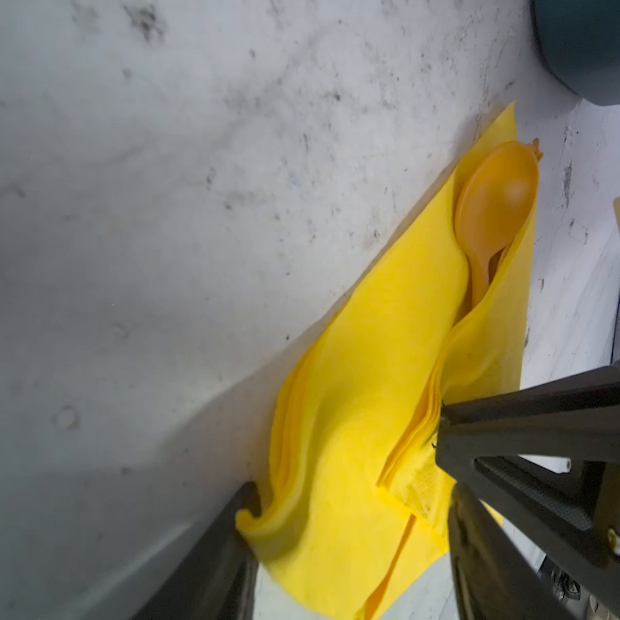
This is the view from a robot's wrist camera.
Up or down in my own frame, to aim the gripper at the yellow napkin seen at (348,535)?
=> Move down.
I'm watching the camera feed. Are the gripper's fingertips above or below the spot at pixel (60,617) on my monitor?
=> In the photo, the gripper's fingertips are above the spot at pixel (60,617).
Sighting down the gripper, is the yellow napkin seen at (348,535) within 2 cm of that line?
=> no
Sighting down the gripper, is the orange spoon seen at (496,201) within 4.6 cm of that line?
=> no
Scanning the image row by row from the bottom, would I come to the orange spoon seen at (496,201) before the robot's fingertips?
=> No.
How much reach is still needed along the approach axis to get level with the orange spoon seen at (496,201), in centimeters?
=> 8.5 cm or so.
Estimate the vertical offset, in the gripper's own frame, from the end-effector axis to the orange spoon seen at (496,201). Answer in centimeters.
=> The gripper should go 5.9 cm up.
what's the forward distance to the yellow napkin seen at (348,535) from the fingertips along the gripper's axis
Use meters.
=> Estimated 0.014 m.
